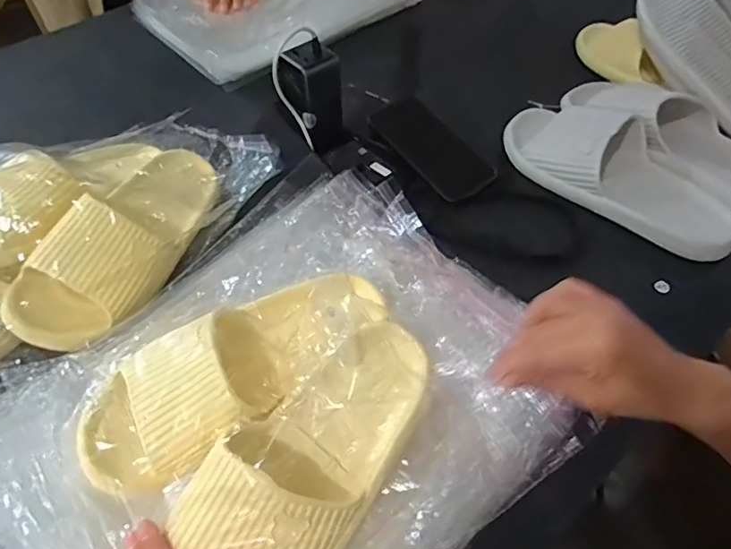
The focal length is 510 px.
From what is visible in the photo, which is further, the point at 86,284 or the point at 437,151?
the point at 437,151

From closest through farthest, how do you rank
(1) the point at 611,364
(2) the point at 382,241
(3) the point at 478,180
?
1. (1) the point at 611,364
2. (2) the point at 382,241
3. (3) the point at 478,180

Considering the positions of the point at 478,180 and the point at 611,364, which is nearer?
the point at 611,364

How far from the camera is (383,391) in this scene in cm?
39.8

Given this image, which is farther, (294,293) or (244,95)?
(244,95)

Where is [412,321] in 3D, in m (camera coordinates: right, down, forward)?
(0.041, 0.042, 0.459)

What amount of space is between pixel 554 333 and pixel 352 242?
218 millimetres

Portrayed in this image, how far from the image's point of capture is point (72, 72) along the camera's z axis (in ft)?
2.662

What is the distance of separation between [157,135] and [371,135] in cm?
28.6

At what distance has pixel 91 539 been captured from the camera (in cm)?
35.7

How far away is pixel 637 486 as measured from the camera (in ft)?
3.791

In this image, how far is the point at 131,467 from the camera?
36.8cm

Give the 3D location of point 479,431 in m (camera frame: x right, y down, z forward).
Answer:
(0.086, 0.120, 0.398)

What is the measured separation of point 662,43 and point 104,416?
73.7 centimetres

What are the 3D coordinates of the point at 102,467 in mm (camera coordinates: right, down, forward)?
(-193, 141, 369)

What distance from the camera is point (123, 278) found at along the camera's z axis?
469 millimetres

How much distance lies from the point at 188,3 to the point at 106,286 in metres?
0.637

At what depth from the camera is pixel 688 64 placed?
2.106ft

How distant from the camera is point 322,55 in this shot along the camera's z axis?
560mm

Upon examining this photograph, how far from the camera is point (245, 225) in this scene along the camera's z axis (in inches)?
20.22

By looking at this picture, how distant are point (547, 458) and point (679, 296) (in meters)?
0.259

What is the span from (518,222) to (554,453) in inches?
10.95

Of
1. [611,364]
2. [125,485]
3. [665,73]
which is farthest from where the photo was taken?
[665,73]
